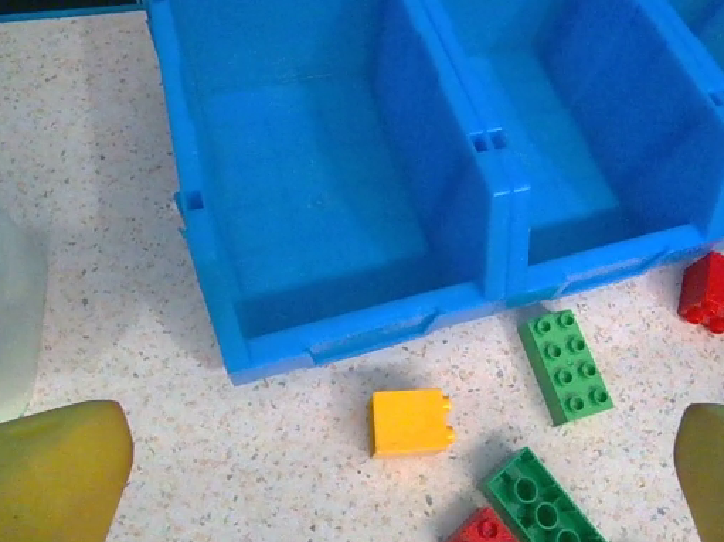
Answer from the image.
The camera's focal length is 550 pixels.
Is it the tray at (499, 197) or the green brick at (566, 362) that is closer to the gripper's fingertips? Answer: tray
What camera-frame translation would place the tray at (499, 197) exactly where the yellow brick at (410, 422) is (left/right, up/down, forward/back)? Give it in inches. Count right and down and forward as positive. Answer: -1.7, +4.7, +0.9
